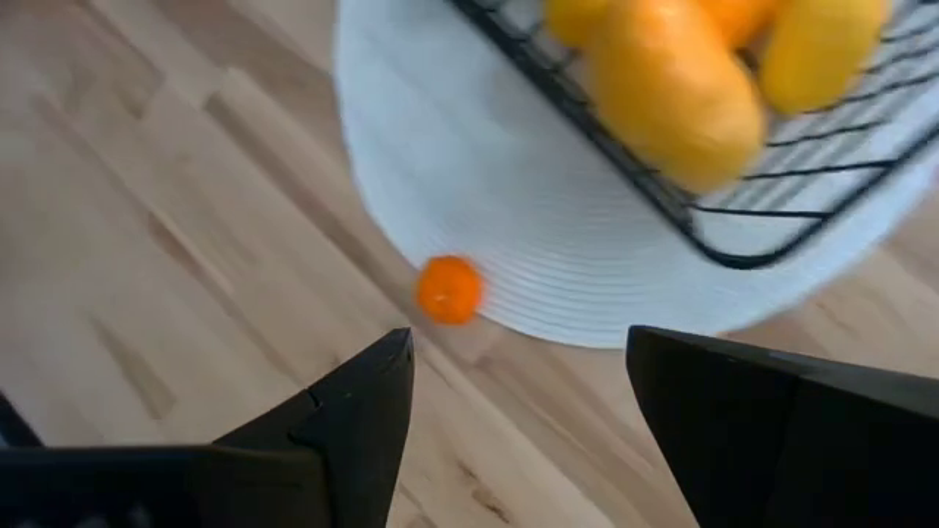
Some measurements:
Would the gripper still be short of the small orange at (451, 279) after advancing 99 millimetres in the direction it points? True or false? True
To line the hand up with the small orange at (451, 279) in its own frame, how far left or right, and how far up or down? Left: 27 millimetres and down: 53 millimetres
